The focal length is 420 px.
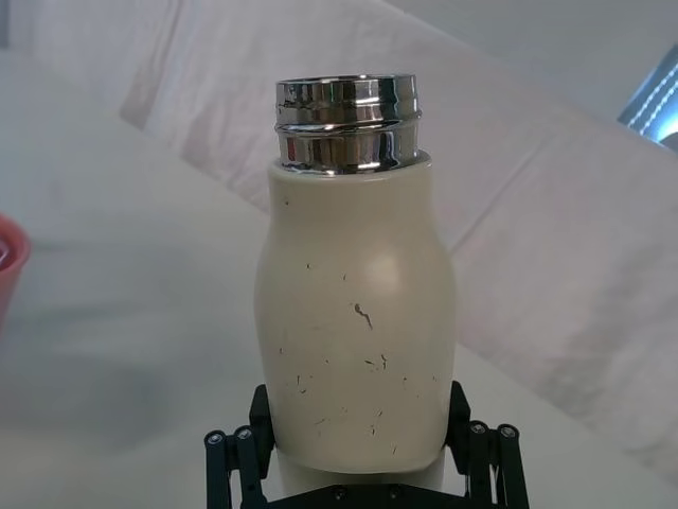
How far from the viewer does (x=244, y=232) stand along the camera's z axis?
510 millimetres

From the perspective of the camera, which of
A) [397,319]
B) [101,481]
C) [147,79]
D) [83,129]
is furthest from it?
[147,79]

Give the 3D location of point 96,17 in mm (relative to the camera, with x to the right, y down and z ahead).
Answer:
(-384, -380, 644)

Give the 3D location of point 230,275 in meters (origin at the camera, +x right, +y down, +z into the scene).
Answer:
(-0.111, 0.014, 0.411)

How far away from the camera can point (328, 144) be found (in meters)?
0.107

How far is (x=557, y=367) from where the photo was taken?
53.7 centimetres

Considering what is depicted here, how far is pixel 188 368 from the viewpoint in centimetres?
28.6

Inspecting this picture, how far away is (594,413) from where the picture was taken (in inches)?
21.17

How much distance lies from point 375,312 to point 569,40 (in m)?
0.679

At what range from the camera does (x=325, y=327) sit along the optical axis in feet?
0.395

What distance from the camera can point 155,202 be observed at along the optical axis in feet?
1.532

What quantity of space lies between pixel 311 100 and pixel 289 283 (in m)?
0.051

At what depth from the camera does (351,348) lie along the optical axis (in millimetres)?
121

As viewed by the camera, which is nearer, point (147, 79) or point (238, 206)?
point (238, 206)

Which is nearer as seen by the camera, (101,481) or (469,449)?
(469,449)

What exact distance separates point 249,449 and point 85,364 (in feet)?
0.531

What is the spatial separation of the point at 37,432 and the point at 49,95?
0.556 metres

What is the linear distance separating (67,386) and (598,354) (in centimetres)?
55.6

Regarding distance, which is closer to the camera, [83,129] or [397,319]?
[397,319]

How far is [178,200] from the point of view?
1.623 feet

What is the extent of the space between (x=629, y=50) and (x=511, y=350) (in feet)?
1.521

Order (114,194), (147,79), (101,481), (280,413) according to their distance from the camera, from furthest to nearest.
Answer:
(147,79), (114,194), (101,481), (280,413)

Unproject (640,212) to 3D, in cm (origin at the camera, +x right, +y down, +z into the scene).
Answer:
(33.7, -5.5, 46.9)
